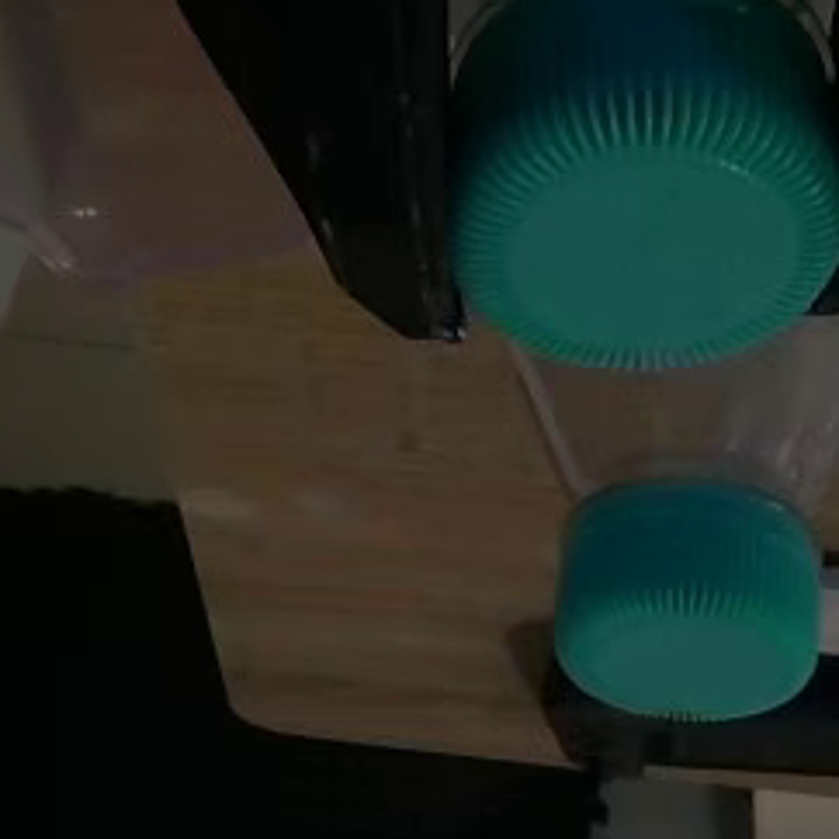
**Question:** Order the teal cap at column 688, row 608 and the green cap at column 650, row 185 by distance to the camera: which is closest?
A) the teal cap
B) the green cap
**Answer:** B)

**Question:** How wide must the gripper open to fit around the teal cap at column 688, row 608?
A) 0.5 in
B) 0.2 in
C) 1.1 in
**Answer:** C)

